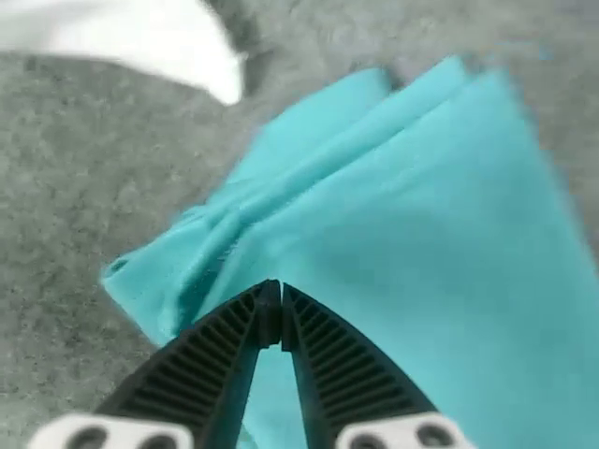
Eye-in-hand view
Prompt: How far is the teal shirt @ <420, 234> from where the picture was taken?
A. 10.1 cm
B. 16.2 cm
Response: B.

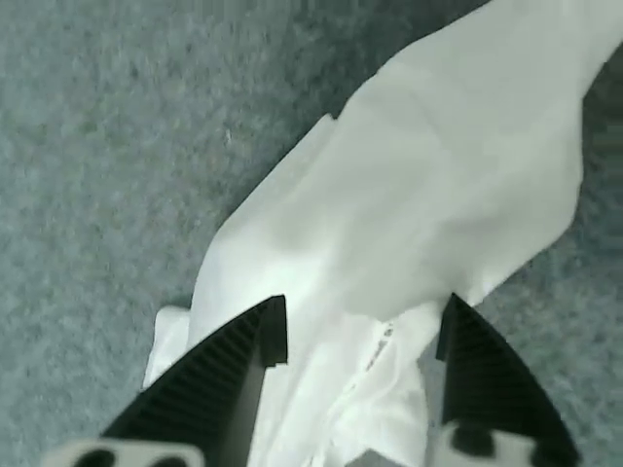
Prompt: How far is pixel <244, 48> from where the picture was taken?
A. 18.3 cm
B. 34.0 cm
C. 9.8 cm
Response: A.

